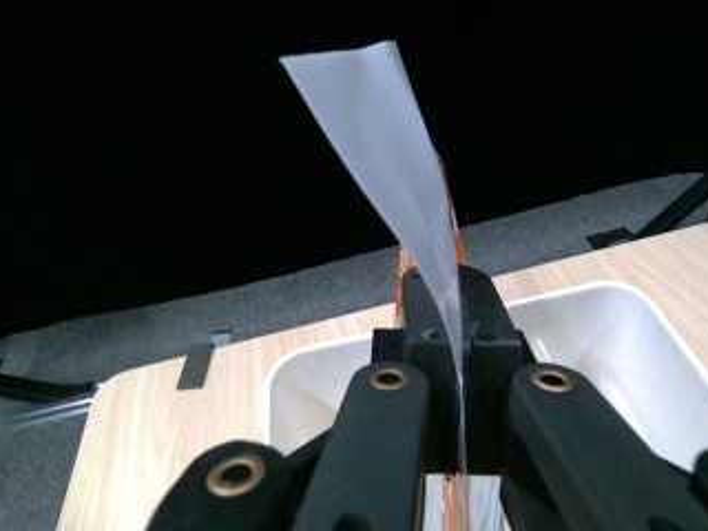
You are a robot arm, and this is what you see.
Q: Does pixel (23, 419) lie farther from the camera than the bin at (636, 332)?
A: Yes.
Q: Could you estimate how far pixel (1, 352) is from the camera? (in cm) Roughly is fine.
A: That's 144 centimetres.
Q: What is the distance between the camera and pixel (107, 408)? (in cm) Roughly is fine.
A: Somewhere near 41 centimetres.
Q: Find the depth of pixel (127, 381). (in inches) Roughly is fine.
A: Close to 17 inches.
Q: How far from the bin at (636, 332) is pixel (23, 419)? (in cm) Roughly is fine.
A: My estimate is 144 centimetres.
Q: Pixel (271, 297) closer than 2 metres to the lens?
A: Yes.
